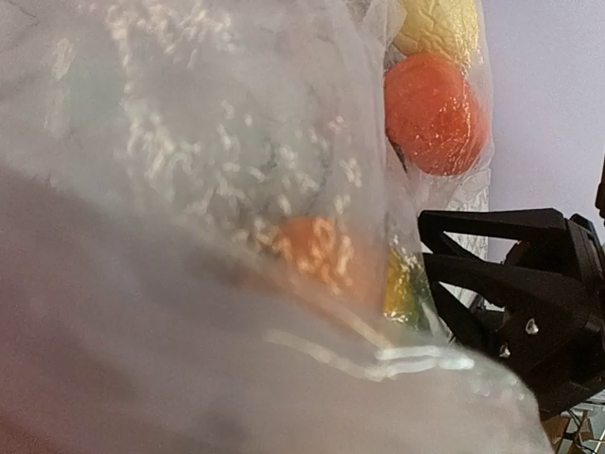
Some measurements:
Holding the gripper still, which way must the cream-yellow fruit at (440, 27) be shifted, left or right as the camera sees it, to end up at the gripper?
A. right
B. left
B.
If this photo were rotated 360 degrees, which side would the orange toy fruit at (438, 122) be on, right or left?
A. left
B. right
B.
